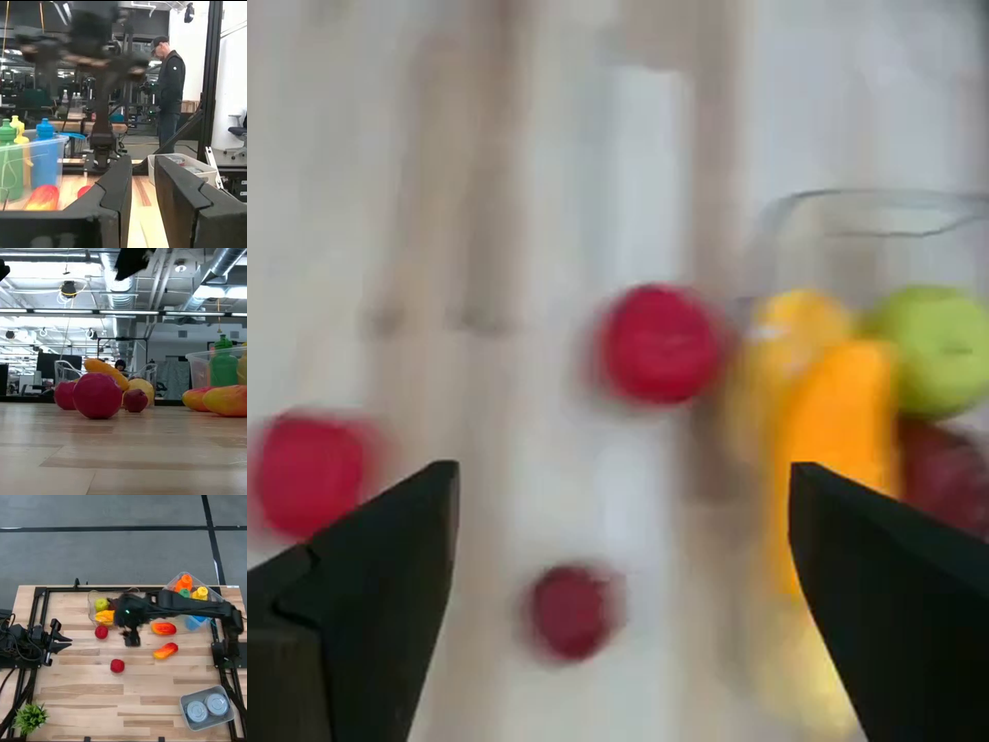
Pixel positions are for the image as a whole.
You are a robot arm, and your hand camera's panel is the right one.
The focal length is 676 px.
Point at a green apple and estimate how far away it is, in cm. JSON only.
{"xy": [942, 349], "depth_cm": 33.4}
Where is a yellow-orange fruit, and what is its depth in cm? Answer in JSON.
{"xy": [829, 415], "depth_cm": 26.9}
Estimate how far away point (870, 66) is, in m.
0.448
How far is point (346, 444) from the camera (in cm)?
29.7
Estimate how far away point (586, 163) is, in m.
0.402
